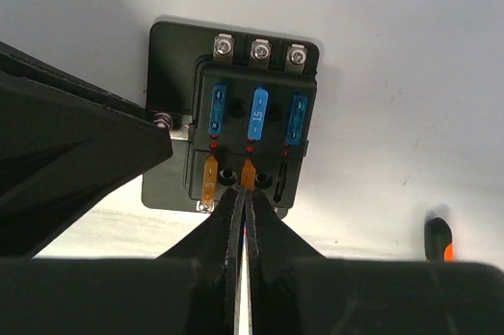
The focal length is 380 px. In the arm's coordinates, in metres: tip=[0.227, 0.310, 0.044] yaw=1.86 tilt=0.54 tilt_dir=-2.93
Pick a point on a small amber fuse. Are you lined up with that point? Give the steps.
Small amber fuse: at (211, 167)
Spot straight below the gripper: (236, 182)
Gap right in the picture ~ -0.011 m
Gap up in the picture ~ 0.008 m
Picture right, in the arm's axes = (cos(yaw), sin(yaw)) = (cos(1.86), sin(1.86)) = (-0.285, 0.958)
Picture up, in the arm's axes = (-sin(yaw), cos(yaw)) = (-0.958, -0.285)
Move = gap right * picture right + gap up * picture up = -0.011 * (-0.285, 0.958) + 0.008 * (-0.958, -0.285) = (-0.005, -0.013) m
Target = tip + move = (0.227, 0.310) + (-0.005, -0.013) = (0.222, 0.297) m
Distance to move = sqrt((-0.005)**2 + (-0.013)**2) = 0.014 m
Lined up (within 0.02 m)? 0.014 < 0.02, so yes
